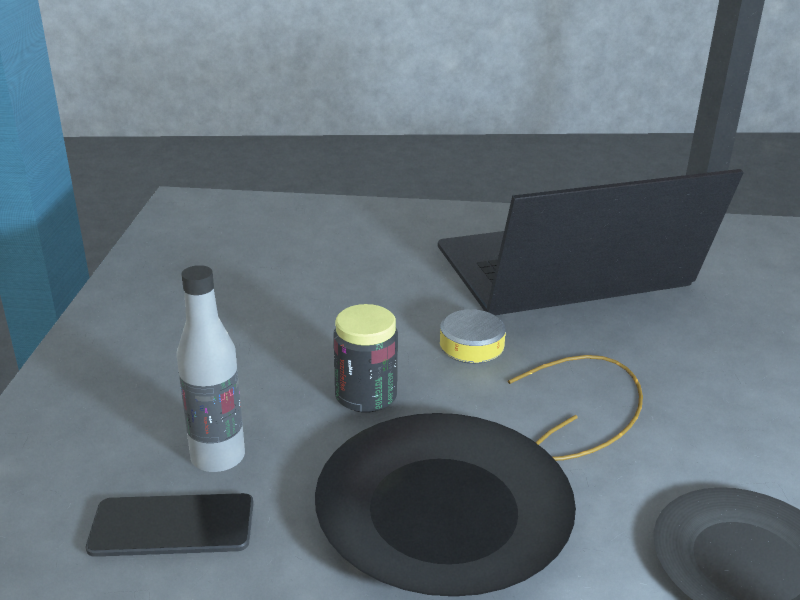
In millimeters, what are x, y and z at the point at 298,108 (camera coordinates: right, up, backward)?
(-477, 900, -4266)

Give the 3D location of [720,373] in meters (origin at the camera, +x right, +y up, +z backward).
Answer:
(0.409, -0.094, -1.158)

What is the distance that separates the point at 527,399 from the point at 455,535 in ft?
0.82

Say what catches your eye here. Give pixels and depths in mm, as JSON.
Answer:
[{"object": "phone", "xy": [171, 525], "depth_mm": 905}]

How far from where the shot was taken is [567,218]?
1169 millimetres

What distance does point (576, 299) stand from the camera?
4.253ft

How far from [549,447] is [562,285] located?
30.6 centimetres

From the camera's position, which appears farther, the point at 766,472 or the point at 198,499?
the point at 766,472

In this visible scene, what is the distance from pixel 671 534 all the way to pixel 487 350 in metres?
0.34

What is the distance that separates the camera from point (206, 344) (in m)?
0.91

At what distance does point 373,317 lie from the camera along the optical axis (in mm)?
1051

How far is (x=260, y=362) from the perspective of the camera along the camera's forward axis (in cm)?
116.3

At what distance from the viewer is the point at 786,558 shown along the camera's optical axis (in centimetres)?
88.5

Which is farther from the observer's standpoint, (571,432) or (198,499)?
(571,432)

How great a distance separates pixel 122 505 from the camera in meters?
0.93

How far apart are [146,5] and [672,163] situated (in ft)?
8.02

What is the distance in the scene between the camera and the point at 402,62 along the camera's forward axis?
164.62 inches

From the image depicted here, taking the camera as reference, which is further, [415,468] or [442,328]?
[442,328]
